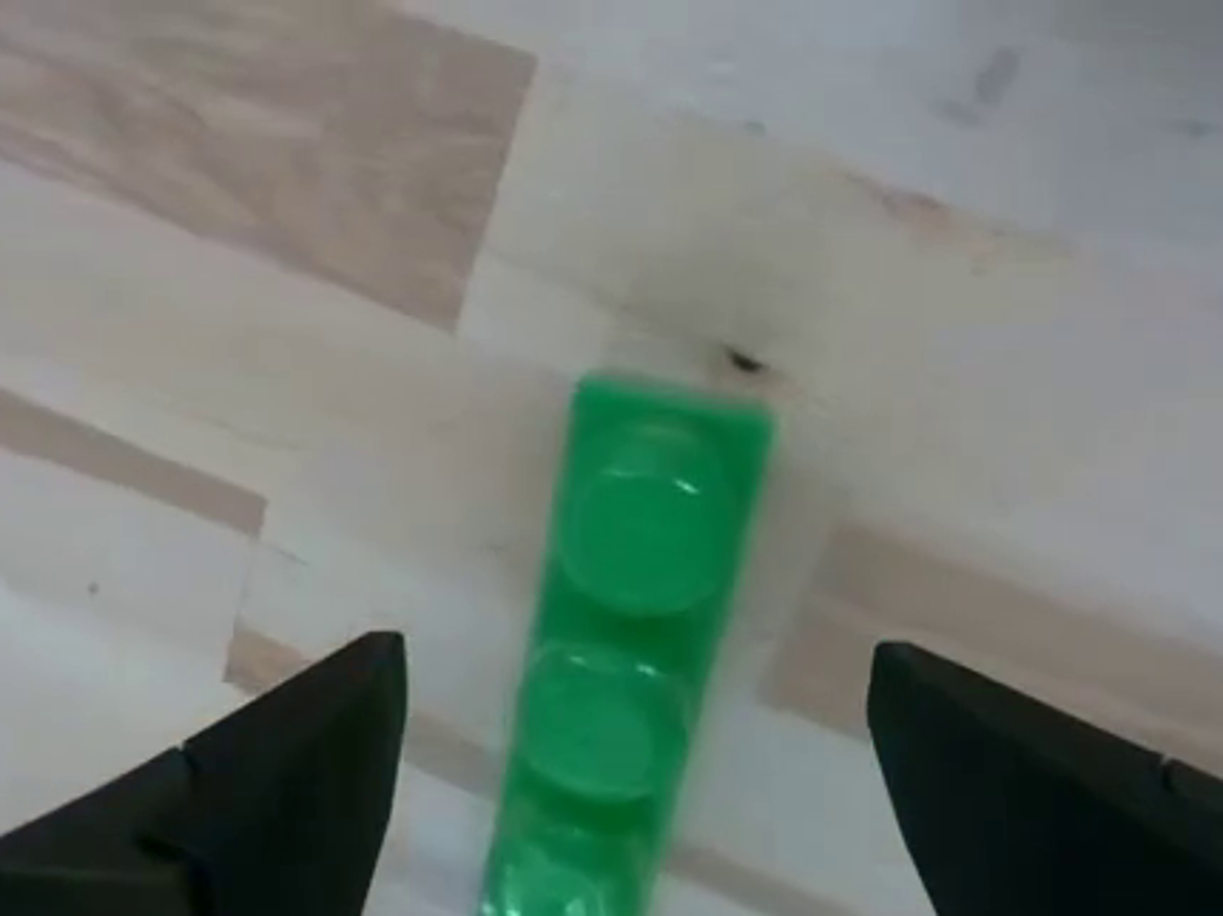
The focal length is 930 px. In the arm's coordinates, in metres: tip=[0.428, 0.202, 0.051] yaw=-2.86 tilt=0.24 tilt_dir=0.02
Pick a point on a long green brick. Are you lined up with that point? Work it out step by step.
Long green brick: at (624, 746)
Going straight down, the gripper lands at: (665, 599)
Error right in the picture ~ -0.005 m
Error up in the picture ~ -0.025 m
Picture right, in the arm's axes = (cos(yaw), sin(yaw)) = (cos(-2.86), sin(-2.86)) = (-0.961, -0.278)
Picture up, in the arm's axes = (-sin(yaw), cos(yaw)) = (0.278, -0.961)
Move = error right * picture right + error up * picture up = -0.005 * (-0.961, -0.278) + (-0.025) * (0.278, -0.961) = (-0.002, 0.025) m
Target = tip + move = (0.428, 0.202) + (-0.002, 0.025) = (0.426, 0.227) m
Distance to move = sqrt((-0.002)**2 + 0.025**2) = 0.025 m
Lined up (within 0.02 m)? 0.025 >= 0.02, so no
